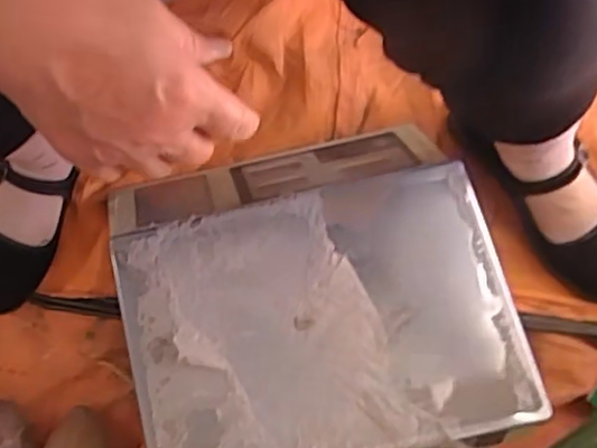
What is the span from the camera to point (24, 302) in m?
0.66

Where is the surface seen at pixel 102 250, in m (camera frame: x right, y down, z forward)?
(-0.212, 0.028, 0.689)

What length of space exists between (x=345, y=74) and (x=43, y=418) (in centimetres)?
48.6

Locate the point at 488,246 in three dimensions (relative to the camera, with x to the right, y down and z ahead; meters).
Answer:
(0.162, 0.018, 0.640)

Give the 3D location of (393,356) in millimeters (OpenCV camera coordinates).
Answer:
(75, 111, 606)

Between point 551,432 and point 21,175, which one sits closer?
point 21,175

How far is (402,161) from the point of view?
0.69 m

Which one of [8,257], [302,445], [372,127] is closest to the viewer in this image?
[302,445]

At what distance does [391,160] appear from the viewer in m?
0.69

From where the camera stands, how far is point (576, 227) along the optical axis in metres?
0.69

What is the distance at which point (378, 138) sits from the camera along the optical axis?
721 mm

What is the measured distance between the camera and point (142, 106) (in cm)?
26.6

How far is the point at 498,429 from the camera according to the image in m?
0.61

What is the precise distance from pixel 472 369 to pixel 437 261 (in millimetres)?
94

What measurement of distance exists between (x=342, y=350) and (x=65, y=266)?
29.7 centimetres

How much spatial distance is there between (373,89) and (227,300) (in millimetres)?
306

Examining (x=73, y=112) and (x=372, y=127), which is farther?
(x=372, y=127)

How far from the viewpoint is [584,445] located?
61.9cm

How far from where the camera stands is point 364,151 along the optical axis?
2.354 feet

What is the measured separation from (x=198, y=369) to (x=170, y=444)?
6.5 cm

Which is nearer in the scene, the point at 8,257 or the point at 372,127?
the point at 8,257

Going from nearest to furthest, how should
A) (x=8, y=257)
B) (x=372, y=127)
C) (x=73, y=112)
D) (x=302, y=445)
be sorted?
(x=73, y=112) < (x=302, y=445) < (x=8, y=257) < (x=372, y=127)
